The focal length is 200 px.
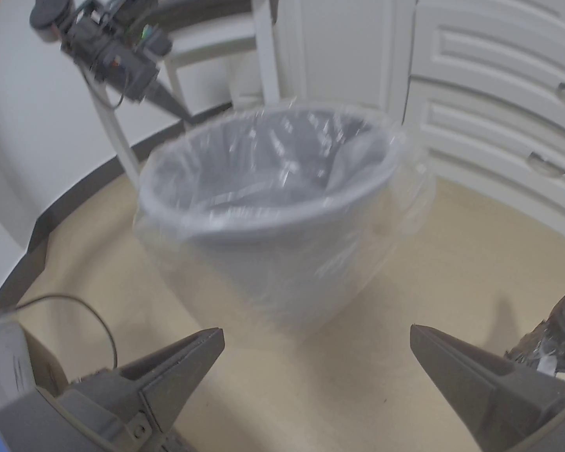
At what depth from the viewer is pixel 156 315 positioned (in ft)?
1.061

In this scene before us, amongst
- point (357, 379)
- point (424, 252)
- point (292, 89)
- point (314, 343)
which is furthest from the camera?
point (292, 89)

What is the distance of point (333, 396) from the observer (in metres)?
0.203

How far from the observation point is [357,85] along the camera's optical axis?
0.487m

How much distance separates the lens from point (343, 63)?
0.468 metres

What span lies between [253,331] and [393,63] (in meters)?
0.659

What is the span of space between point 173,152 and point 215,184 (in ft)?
0.228

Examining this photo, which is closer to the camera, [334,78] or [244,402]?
[244,402]

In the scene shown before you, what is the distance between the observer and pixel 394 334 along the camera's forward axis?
0.793 ft

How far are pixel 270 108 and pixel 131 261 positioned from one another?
45.5 cm

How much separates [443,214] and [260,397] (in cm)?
50.6

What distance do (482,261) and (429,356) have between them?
386mm

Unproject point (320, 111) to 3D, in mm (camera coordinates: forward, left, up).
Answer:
(224, -43, 140)

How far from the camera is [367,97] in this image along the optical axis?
19.30 inches

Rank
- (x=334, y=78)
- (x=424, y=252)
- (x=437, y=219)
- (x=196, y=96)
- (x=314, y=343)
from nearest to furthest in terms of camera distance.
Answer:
(x=314, y=343)
(x=424, y=252)
(x=437, y=219)
(x=334, y=78)
(x=196, y=96)

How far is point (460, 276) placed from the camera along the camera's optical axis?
27.2cm

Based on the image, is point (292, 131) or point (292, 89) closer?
point (292, 131)

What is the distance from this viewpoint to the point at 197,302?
33.3 cm

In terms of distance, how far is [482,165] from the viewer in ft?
1.172

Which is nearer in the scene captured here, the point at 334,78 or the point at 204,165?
the point at 204,165

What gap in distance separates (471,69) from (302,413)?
2.278 ft

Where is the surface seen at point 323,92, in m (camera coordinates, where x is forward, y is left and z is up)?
(0.577, -0.119, 0.434)

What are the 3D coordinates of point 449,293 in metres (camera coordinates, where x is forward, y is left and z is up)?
(0.258, -0.274, -0.115)
